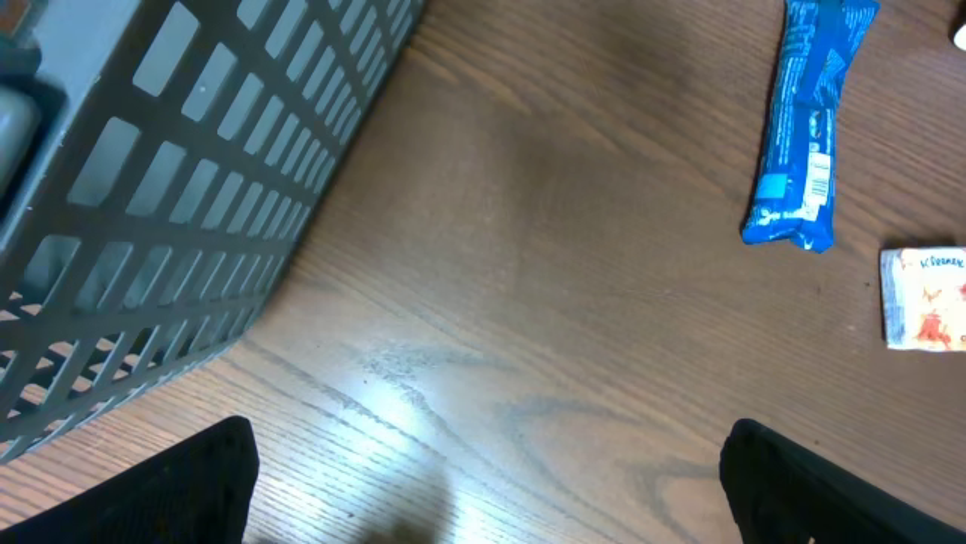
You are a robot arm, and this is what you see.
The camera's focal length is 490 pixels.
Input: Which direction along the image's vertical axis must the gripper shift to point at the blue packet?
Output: Up.
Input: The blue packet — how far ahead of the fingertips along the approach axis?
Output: Approximately 330 millimetres.
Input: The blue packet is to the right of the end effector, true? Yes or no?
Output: Yes.
